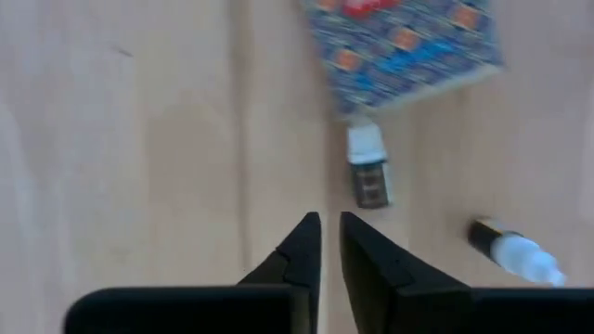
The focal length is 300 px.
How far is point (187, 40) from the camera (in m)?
0.146
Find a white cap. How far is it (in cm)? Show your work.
Position in the image: (366, 143)
Edge pixels: (363, 125), (368, 162)
Size in the image = sqrt((368 - 363)^2 + (162 - 125)^2) = 37 px
True size: about 1.9 cm
Depth = focal length * true size / size in the image = 300 * 1.9 / 37 = 15.4 cm
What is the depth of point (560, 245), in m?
0.168
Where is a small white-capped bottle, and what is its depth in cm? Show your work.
Position in the image: (512, 250)
Edge pixels: (508, 271), (525, 237)
Size in the image = sqrt((525 - 508)^2 + (271 - 237)^2) = 38 px
True size: about 1.8 cm
Depth = focal length * true size / size in the image = 300 * 1.8 / 38 = 14.2 cm
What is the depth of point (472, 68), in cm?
10.7
